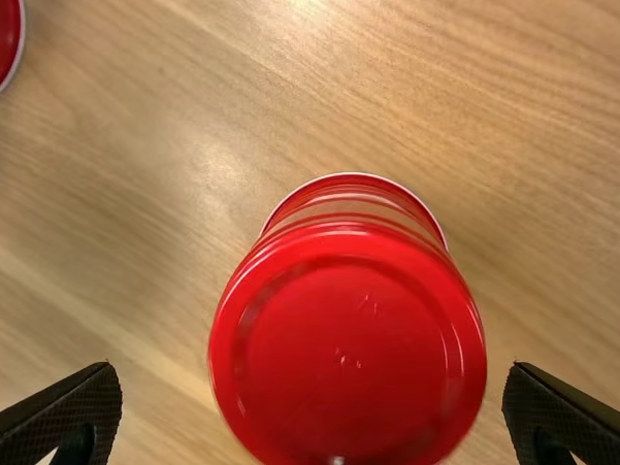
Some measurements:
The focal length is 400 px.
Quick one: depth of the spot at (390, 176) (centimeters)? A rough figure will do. 19
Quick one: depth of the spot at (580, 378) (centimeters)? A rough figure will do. 19
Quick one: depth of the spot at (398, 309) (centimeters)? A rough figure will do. 9
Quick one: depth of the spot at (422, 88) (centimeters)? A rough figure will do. 19
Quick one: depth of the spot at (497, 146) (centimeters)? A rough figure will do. 19
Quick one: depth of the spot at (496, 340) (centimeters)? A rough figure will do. 19
